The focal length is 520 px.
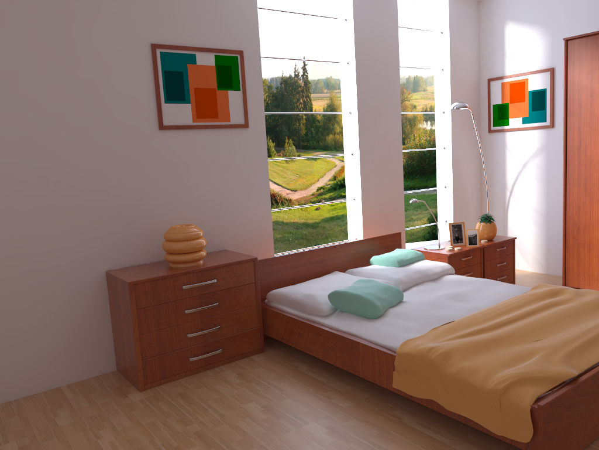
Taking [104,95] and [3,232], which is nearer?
[3,232]

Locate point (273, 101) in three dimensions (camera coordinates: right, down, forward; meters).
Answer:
(-0.31, -1.46, 6.11)

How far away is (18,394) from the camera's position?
286 cm

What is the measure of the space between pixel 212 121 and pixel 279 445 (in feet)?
6.81

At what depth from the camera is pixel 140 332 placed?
111 inches

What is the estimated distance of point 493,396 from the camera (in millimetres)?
1999

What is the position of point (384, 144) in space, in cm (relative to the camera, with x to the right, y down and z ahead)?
(72, -68, 439)

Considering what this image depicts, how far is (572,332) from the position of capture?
244 centimetres

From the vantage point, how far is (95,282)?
3063 millimetres

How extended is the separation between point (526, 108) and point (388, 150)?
143 centimetres

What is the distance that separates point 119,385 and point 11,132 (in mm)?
1502

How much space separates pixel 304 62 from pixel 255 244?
331 centimetres

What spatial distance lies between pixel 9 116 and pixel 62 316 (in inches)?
44.5

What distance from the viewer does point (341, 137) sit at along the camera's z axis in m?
6.53

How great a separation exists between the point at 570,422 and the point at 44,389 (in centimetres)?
266

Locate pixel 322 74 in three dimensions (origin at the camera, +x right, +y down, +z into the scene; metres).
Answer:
(0.28, -1.84, 6.35)

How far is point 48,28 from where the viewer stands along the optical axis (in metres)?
2.82

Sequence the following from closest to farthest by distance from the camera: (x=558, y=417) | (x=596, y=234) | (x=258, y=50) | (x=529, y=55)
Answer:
(x=558, y=417) < (x=258, y=50) < (x=596, y=234) < (x=529, y=55)

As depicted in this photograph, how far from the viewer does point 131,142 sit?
3131mm

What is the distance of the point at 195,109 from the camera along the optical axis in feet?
11.0

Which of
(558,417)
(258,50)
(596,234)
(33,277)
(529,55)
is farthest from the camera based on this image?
(529,55)

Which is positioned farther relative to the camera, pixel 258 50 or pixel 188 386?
pixel 258 50
